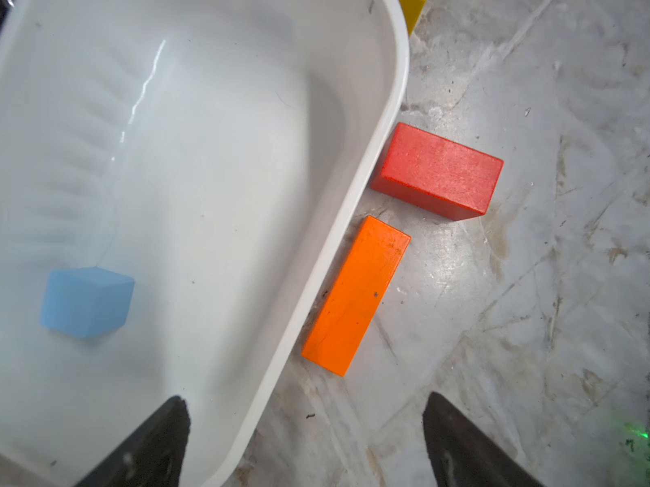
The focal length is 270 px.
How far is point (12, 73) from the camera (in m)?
0.119
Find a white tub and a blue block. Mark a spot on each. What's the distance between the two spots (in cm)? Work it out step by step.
White tub: pixel (173, 137), depth ≈ 17.7 cm
Blue block: pixel (87, 301), depth ≈ 14.8 cm
Difference across the image ≈ 10.0 cm
Depth difference = 17.7 - 14.8 = 2.9 cm
Straight-line distance = √(difference across the image² + depth difference²) = √(10.0² + 2.9²) = 10.4 cm
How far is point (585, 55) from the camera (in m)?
0.171
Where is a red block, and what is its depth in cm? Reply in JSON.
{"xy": [438, 175], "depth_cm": 14.6}
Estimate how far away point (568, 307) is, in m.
0.173
